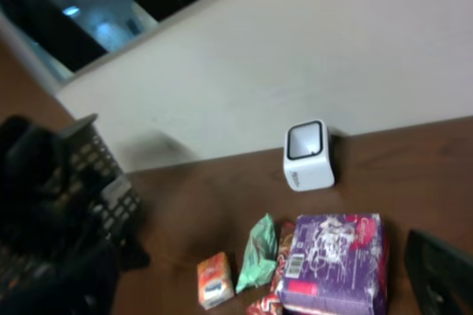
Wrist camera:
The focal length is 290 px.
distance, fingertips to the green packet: 34.1 cm
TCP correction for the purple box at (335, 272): right: 9.3 cm, down: 18.5 cm
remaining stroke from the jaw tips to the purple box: 16.9 cm
